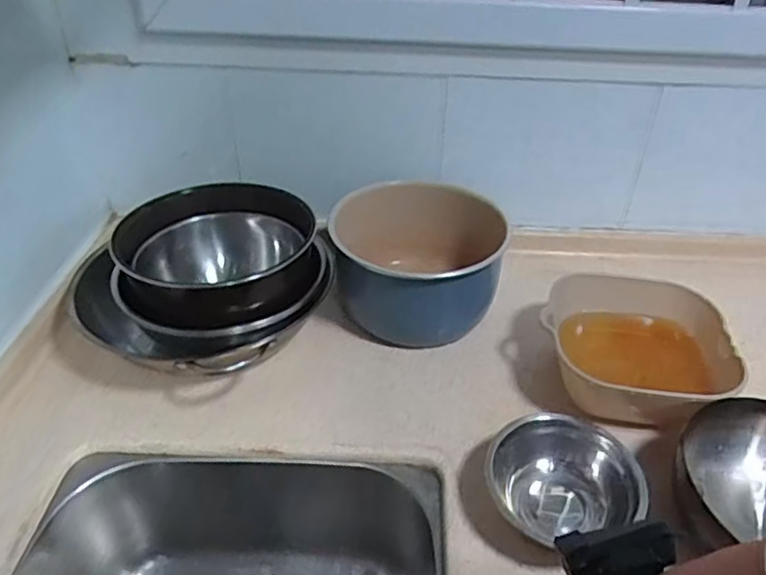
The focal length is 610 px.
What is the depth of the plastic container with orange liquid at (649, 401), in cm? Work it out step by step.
Edge pixels: (555, 349), (737, 349)
True size ~ 22.4 cm
Size in the image = 737 - 555 = 182 px
Depth = focal length * true size / size in the image = 610 * 22.4 / 182 = 75.1 cm
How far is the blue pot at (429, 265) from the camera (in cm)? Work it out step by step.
Edge pixels: (327, 233), (509, 233)
True size ~ 24.4 cm
Size in the image = 509 - 327 = 182 px
Depth = focal length * true size / size in the image = 610 * 24.4 / 182 = 81.8 cm
